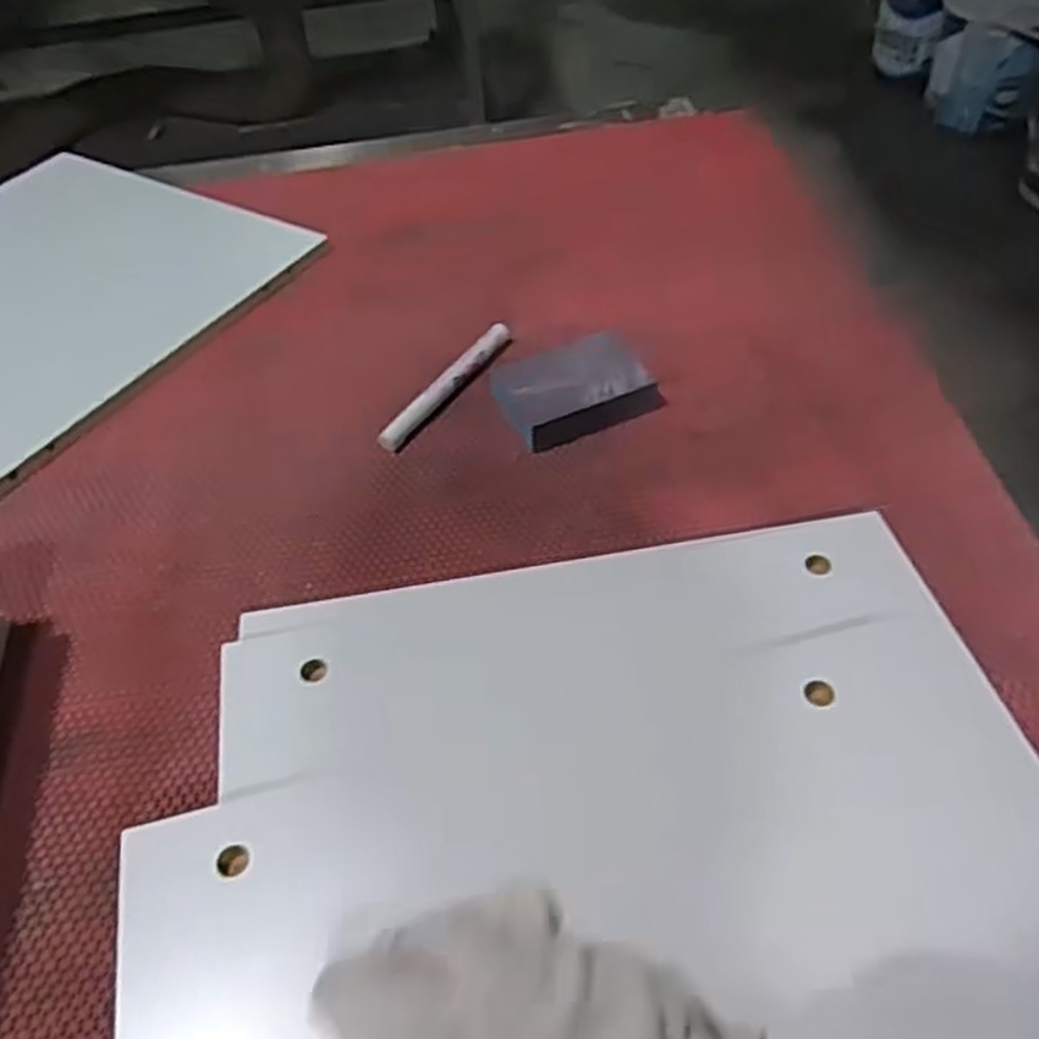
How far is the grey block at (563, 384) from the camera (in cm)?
65.5
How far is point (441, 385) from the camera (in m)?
0.669
